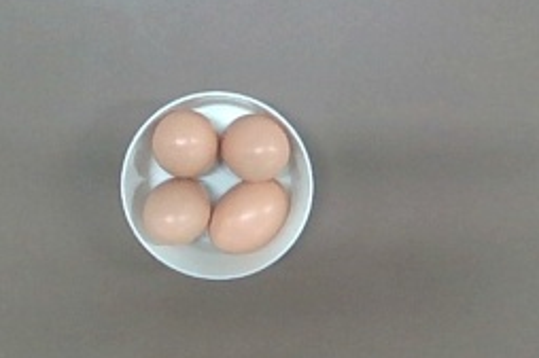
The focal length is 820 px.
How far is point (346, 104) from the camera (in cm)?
54.9
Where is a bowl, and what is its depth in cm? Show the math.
Position in the image: (200, 261)
Endpoints: (122, 185), (313, 185)
Size in the image = 313 - 122 = 191 px
Actual size ≈ 12.0 cm
Depth = focal length · actual size / size in the image = 820 · 12.0 / 191 = 51.5 cm
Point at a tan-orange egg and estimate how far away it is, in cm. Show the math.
Position in the image: (177, 208)
Endpoints: (143, 211), (209, 211)
Size in the image = 209 - 143 = 66 px
Actual size ≈ 4.1 cm
Depth = focal length · actual size / size in the image = 820 · 4.1 / 66 = 50.9 cm
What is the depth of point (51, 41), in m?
0.539
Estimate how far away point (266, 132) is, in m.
0.502
